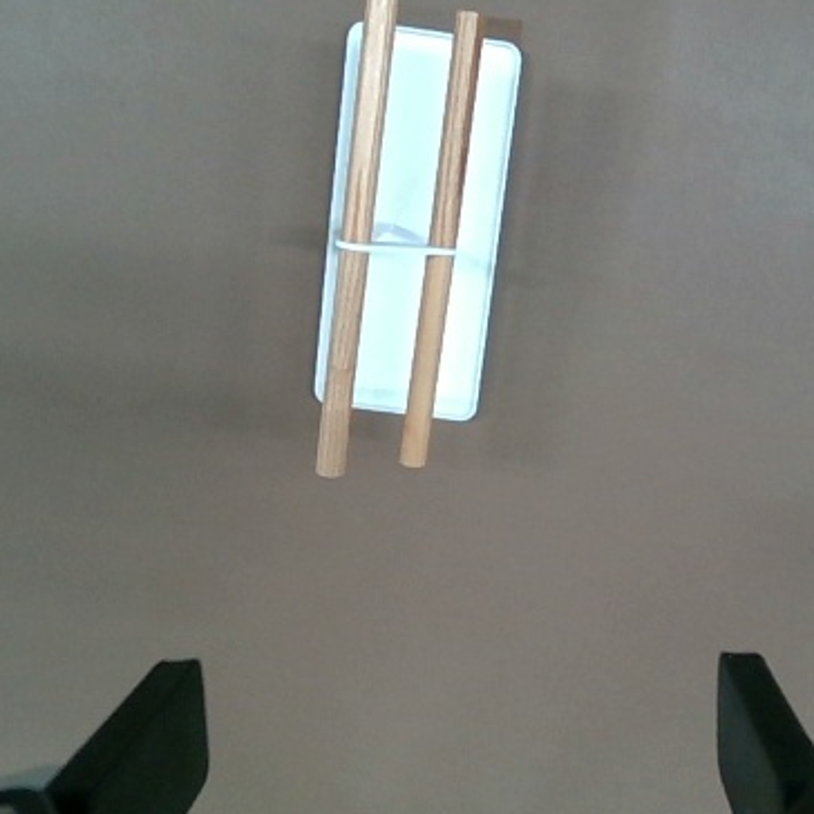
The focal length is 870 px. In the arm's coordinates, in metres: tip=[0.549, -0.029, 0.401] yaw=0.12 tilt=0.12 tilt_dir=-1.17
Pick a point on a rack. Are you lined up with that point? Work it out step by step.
Rack: pixel (405, 247)
Spot straight below the gripper: (483, 316)
Offset right in the image ≈ -0.038 m
Offset up in the image ≈ 0.055 m
Image right, in the arm's axes = (cos(yaw), sin(yaw)) = (cos(0.12), sin(0.12)) = (0.993, 0.120)
Image up, in the arm's axes = (-sin(yaw), cos(yaw)) = (-0.120, 0.993)
Move = offset right · image right + offset up · image up = -0.038 · (0.993, 0.120) + 0.055 · (-0.120, 0.993) = (-0.044, 0.050) m
Goal = tip + move = (0.549, -0.029) + (-0.044, 0.050) = (0.505, 0.021) m
Distance to move = √((-0.044)² + 0.050²) = 0.067 m
Lined up (within 0.02 m)? 0.067 ≥ 0.02, so no
